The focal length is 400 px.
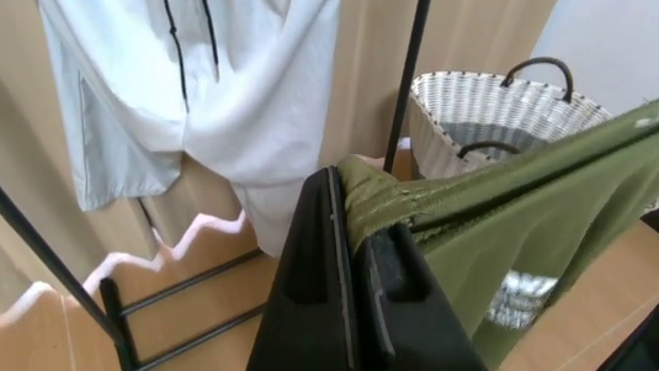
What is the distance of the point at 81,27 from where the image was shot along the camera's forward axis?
539mm

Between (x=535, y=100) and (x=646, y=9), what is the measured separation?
0.467 m

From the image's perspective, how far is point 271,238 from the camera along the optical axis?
2.725ft

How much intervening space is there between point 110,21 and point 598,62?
1.393m

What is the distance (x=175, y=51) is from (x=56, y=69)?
259 millimetres

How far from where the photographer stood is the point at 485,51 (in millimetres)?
1313

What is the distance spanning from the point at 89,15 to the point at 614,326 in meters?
1.346

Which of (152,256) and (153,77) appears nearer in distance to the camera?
(153,77)

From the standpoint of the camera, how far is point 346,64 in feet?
3.362

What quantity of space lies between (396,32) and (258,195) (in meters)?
0.583

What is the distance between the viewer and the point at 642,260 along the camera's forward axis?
1217mm

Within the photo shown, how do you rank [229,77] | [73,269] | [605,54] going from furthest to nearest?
[605,54] → [73,269] → [229,77]

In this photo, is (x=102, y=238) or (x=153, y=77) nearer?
(x=153, y=77)

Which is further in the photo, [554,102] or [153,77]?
[554,102]

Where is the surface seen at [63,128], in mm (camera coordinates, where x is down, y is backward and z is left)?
(-110, -762, 517)

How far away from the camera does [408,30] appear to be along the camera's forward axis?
1049 millimetres

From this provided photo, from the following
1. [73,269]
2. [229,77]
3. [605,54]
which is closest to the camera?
[229,77]

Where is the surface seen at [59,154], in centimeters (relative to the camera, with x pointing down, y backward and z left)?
(-6.4, -81.3, 56.1)

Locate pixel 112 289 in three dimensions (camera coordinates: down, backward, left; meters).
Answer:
(0.278, -1.047, 0.583)

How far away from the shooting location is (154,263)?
3.662 feet

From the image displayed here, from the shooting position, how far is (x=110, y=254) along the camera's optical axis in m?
1.092

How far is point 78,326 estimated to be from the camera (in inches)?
39.10

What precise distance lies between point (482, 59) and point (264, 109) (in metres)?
1.046
